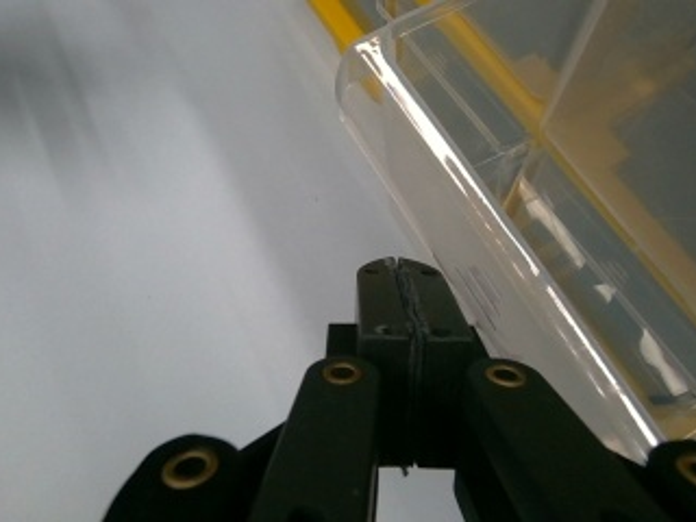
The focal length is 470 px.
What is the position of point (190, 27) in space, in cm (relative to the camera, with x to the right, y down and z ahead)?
(-12.9, -19.1, 38.3)

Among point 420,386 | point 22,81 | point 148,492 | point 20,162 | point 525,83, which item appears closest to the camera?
point 148,492

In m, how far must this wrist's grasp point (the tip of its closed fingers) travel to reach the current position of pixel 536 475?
0.063

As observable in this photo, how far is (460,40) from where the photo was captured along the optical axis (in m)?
0.207

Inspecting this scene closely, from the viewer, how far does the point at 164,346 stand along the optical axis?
29.2 centimetres

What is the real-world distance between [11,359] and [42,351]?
20 mm

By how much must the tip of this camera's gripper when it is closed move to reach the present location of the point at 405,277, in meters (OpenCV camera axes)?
(0.005, -0.003, 0.001)

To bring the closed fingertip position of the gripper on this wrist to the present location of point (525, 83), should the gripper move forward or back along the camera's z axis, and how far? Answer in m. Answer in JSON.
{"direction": "forward", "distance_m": 0.080}

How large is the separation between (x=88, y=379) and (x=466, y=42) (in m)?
0.284

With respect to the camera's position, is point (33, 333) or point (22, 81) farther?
point (22, 81)

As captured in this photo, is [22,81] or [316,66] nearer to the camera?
[316,66]

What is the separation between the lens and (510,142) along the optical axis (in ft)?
0.683

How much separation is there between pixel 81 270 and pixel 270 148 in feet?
0.500

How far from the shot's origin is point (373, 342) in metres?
0.081

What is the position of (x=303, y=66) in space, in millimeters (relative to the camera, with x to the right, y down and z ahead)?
(-34, -147, 356)

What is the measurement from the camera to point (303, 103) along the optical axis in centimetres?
34.4

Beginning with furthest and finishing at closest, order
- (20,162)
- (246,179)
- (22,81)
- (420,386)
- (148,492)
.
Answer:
(22,81), (20,162), (246,179), (420,386), (148,492)

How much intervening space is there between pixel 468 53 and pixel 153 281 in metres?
0.232

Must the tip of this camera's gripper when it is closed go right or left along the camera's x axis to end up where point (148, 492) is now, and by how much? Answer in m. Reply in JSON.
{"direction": "left", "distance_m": 0.031}

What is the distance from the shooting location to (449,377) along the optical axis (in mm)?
80

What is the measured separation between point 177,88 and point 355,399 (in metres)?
0.358

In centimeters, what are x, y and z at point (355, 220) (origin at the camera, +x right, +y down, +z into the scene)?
(0.5, -2.6, 30.7)

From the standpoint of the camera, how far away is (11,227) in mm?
334

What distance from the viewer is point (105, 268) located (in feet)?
1.035

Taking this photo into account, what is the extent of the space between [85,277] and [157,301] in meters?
0.056

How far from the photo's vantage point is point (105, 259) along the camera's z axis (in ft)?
1.042
